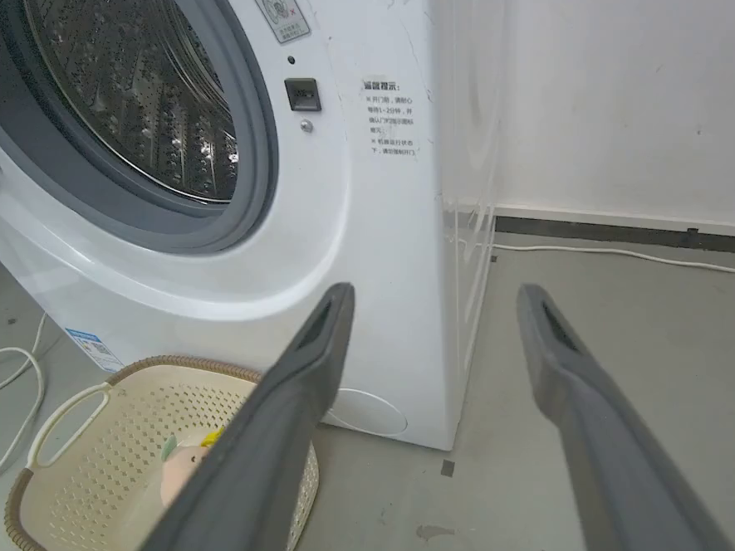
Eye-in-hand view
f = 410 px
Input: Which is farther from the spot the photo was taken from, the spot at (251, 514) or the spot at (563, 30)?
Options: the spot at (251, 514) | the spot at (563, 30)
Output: the spot at (563, 30)
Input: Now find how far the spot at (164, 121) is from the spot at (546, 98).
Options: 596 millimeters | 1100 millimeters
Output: 596 millimeters
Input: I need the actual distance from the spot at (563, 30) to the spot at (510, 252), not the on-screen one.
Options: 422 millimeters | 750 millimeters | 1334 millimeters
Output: 422 millimeters
